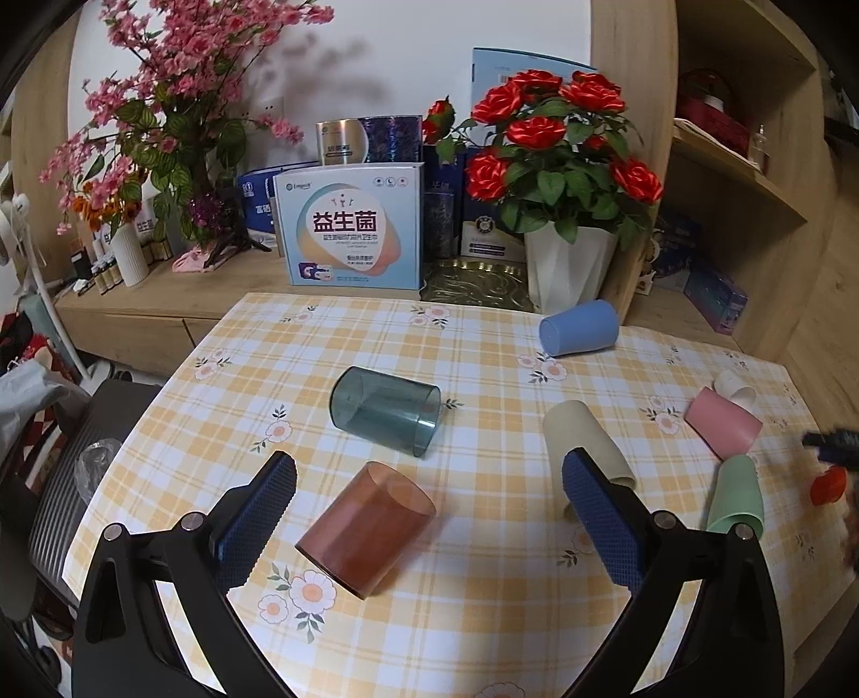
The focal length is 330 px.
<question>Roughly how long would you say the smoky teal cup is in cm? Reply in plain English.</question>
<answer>Probably 11.3 centimeters.</answer>
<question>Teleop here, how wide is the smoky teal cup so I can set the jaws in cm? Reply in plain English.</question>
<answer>About 6.8 centimeters across.</answer>
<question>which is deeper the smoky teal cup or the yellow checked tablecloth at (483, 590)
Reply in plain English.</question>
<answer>The smoky teal cup is deeper.</answer>
